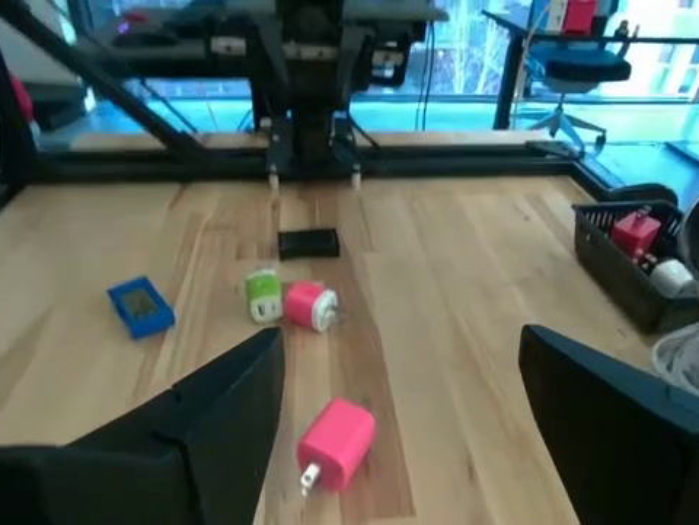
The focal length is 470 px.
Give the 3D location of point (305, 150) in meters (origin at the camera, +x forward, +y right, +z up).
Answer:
(0.614, -0.057, 0.144)

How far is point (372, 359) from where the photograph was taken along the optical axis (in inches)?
14.53

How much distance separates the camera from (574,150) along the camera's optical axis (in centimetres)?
68.5

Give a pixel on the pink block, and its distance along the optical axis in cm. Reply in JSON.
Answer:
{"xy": [337, 438], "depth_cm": 27.4}

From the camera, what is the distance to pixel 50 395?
13.21 inches

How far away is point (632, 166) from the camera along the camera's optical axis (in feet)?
9.162

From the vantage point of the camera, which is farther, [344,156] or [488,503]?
[344,156]

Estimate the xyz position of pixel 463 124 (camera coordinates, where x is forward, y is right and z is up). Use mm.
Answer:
(3179, 781, 938)

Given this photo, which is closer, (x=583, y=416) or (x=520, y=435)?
(x=583, y=416)

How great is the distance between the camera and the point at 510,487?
11.12 inches

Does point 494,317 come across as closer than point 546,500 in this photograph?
No

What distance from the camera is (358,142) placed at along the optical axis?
669mm

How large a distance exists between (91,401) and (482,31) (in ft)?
11.457

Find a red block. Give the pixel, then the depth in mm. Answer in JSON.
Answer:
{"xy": [637, 232], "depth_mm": 428}

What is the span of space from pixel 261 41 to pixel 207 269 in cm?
21.2

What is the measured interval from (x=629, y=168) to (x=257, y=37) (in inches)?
117.86

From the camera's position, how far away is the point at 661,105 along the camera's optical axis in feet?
11.252

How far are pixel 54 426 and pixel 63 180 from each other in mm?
388

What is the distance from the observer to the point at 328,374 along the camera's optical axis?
1.168ft
